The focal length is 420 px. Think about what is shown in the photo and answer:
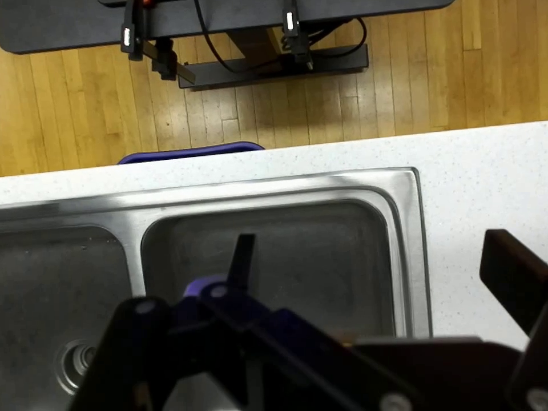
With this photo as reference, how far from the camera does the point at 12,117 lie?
1.53m

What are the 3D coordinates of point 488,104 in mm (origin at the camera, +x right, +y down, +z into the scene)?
(722, -339, 1371)

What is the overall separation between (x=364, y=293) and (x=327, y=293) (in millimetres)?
63

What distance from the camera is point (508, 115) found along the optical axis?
4.493 feet

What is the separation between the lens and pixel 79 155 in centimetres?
152.2

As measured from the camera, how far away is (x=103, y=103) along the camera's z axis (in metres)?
1.49

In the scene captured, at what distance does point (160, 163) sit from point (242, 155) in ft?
0.39

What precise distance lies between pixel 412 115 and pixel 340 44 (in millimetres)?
339

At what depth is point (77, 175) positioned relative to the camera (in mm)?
616

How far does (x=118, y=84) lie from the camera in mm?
1475

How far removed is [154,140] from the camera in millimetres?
1490

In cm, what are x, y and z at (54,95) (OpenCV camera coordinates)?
(-77.4, -39.1, 150.3)

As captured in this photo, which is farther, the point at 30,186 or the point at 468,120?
the point at 468,120

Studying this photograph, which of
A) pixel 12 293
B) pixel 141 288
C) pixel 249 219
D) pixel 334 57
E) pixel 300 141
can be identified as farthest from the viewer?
pixel 300 141

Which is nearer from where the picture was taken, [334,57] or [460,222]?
[460,222]

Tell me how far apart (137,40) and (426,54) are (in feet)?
3.68

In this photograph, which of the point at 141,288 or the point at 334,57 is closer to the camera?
the point at 141,288

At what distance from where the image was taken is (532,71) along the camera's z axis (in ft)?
4.40

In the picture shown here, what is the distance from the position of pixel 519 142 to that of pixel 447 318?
0.26 m

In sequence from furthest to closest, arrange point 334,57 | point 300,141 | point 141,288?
1. point 300,141
2. point 334,57
3. point 141,288

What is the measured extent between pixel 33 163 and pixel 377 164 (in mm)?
1407

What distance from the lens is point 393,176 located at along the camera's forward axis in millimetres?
556

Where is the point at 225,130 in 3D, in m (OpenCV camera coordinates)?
(-0.168, -0.263, 1.464)
